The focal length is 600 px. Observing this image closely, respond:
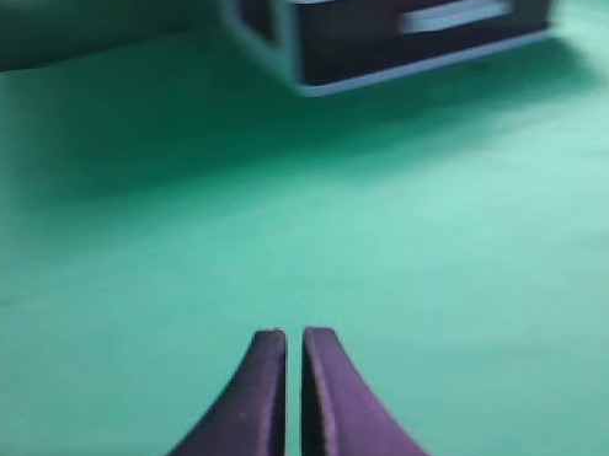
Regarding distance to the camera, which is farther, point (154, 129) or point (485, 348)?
point (154, 129)

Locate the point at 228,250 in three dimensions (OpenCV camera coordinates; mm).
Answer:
(-53, 15, 415)

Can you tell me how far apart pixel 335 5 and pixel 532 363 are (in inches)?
14.80

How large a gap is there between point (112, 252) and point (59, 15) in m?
0.37

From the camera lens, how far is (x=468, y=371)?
1.078 ft

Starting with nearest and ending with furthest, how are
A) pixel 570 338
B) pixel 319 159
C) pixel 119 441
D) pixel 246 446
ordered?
1. pixel 246 446
2. pixel 119 441
3. pixel 570 338
4. pixel 319 159

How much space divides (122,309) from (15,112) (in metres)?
0.32

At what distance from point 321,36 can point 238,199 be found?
8.22 inches

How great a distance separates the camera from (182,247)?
418 mm

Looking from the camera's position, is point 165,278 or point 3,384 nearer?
point 3,384

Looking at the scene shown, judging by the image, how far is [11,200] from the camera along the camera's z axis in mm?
466

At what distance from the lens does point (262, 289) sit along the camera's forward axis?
0.38m

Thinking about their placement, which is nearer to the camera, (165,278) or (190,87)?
(165,278)

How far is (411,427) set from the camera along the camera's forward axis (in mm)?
303

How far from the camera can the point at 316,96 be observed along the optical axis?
1.990 feet

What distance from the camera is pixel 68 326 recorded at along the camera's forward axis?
0.36 metres

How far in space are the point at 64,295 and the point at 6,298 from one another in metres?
0.04

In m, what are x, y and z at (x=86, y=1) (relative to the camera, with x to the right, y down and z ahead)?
(-0.240, -0.250, 0.661)

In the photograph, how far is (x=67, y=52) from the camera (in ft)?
2.23

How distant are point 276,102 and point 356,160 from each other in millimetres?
133

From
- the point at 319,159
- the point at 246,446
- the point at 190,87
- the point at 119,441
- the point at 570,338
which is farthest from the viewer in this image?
the point at 190,87

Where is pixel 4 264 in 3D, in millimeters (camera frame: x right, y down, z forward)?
(-204, 25, 408)

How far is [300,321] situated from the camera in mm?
361
